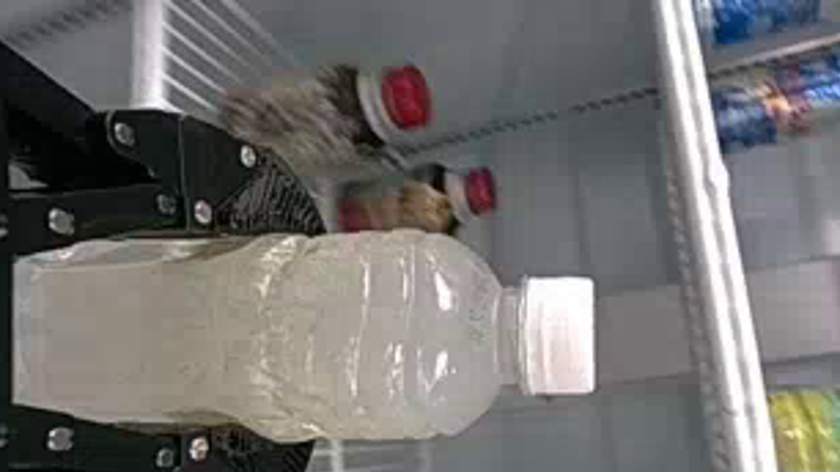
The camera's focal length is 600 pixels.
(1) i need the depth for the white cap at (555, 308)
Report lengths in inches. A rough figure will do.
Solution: 6 in
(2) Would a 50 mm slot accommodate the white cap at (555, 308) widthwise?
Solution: yep
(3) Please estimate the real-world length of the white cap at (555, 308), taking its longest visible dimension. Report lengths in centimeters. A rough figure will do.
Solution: 3 cm
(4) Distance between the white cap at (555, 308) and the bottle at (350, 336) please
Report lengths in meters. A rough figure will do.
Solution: 0.05 m
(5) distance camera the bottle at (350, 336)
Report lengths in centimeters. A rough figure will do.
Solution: 14 cm
